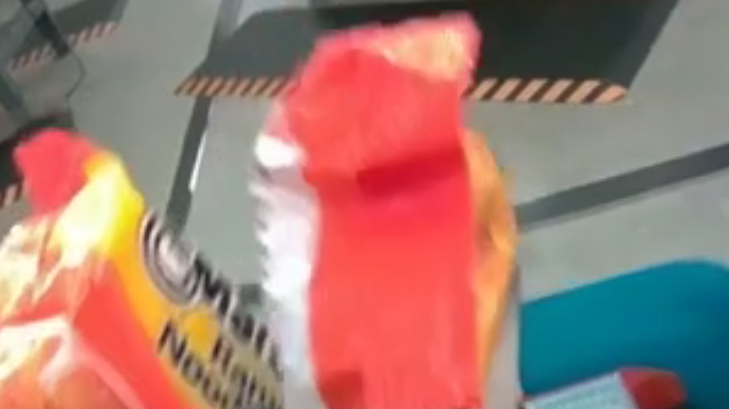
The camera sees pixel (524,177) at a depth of 168.9 centimetres.
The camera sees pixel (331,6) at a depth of 263.5 centimetres.
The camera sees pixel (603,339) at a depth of 22.5 centimetres.
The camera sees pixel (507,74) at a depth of 199.7 centimetres.
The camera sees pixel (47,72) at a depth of 310.4 centimetres.
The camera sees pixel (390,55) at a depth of 8.4 centimetres.
